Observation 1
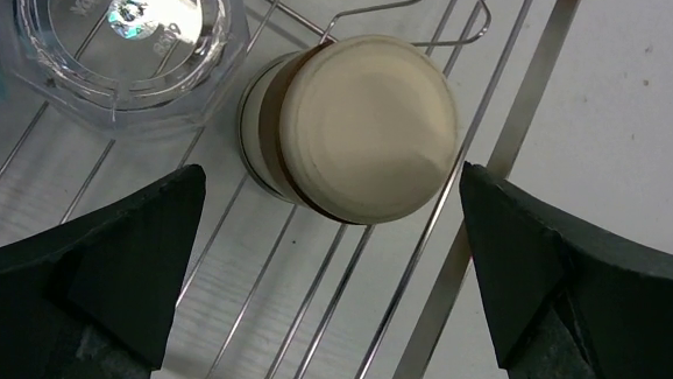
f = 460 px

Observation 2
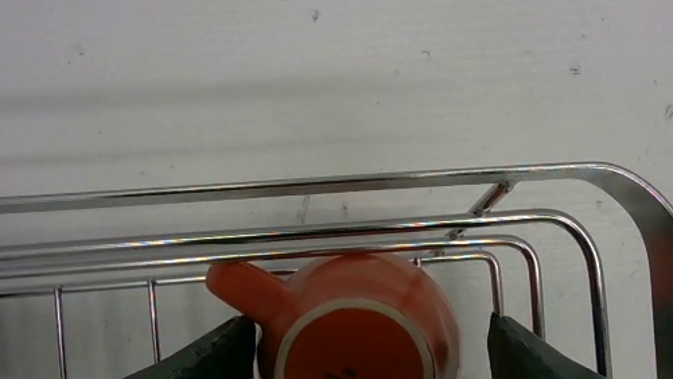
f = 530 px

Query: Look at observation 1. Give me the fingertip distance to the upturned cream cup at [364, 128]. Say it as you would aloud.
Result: Three centimetres.
